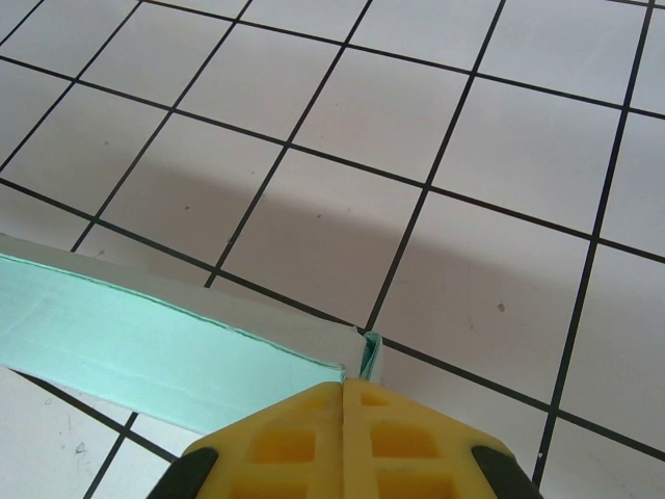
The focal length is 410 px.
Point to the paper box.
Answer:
(156, 343)

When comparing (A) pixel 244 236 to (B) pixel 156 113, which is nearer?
(A) pixel 244 236

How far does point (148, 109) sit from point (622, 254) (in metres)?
0.334

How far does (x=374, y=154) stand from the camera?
273 millimetres

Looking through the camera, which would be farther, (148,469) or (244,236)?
(244,236)

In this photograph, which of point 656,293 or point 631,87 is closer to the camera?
point 656,293

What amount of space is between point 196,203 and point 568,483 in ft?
0.849

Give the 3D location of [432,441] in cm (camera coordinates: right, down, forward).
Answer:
(1.6, 3.1, 6.7)

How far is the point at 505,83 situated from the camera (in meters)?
0.283

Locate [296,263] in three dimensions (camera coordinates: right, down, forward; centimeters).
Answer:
(-2.1, 0.6, 24.8)

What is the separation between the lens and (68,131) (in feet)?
1.028

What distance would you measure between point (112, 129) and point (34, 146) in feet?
0.206

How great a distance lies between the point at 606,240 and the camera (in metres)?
0.232

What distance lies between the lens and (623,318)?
21.4 centimetres

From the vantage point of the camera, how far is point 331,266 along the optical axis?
245 mm

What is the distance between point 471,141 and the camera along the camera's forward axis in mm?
268

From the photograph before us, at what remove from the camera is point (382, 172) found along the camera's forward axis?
0.267 metres

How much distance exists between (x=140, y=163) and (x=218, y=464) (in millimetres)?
279
